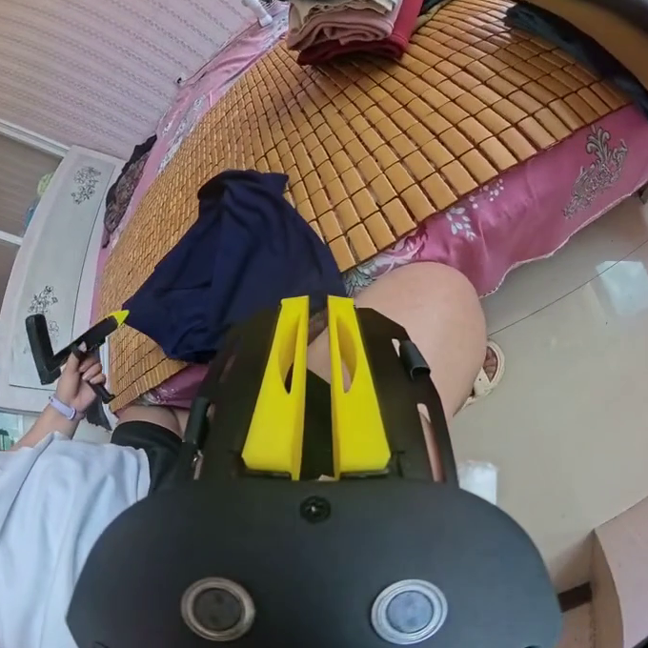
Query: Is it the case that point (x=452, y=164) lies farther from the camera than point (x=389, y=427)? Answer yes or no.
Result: Yes.
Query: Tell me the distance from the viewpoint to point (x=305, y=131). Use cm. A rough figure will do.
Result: 33cm.
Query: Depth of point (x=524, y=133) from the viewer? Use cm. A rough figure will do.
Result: 16cm.
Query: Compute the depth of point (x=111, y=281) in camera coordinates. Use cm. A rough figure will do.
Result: 89cm.
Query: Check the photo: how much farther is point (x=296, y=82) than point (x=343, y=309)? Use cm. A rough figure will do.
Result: 27cm.
